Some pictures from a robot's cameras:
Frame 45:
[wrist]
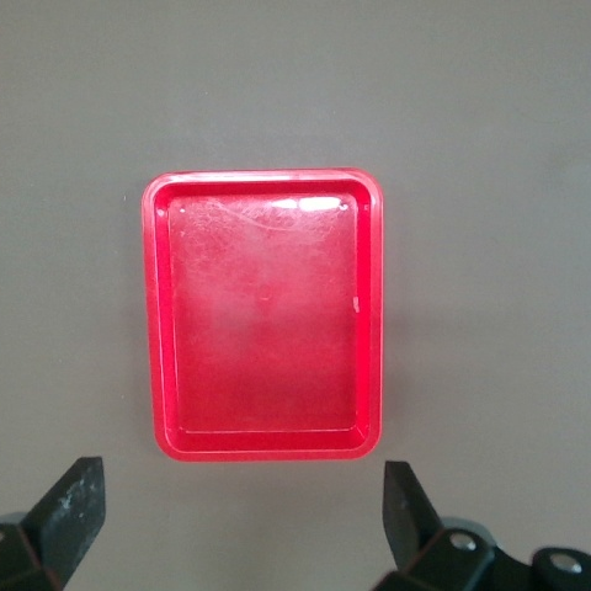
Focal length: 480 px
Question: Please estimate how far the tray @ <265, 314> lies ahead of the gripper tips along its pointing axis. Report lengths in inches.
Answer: Close to 16.0 inches.

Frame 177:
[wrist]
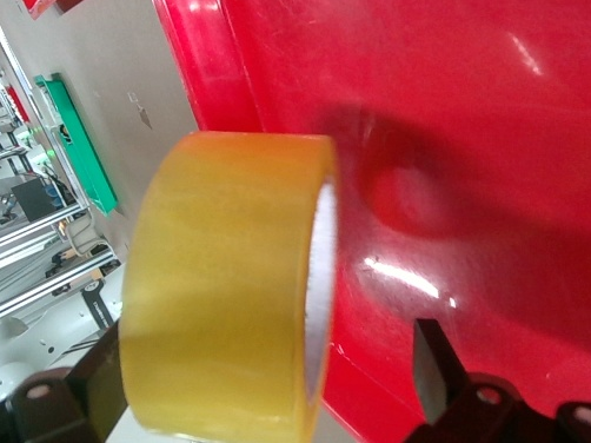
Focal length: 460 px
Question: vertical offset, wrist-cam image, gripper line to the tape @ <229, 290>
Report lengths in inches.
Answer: Roughly 1.2 inches up.

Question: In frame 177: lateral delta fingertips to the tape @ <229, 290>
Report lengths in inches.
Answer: 0.5 inches left or so.

